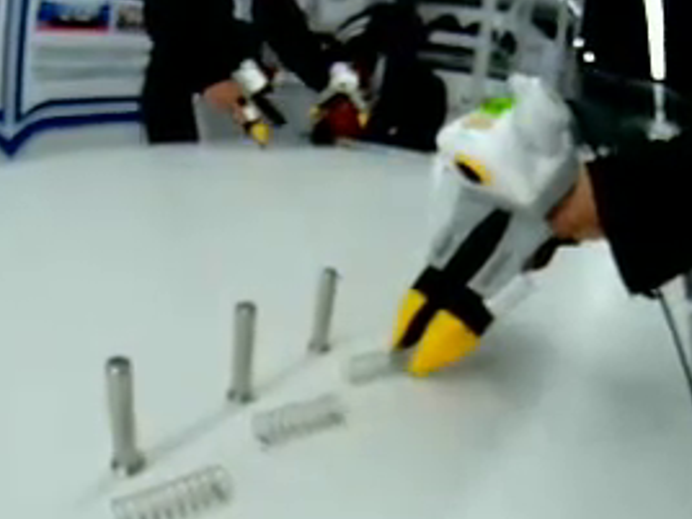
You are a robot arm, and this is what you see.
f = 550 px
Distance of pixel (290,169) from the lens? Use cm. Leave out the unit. 110.6
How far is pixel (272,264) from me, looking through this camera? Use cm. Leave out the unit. 53.1
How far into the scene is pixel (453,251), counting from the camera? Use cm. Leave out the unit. 37.2
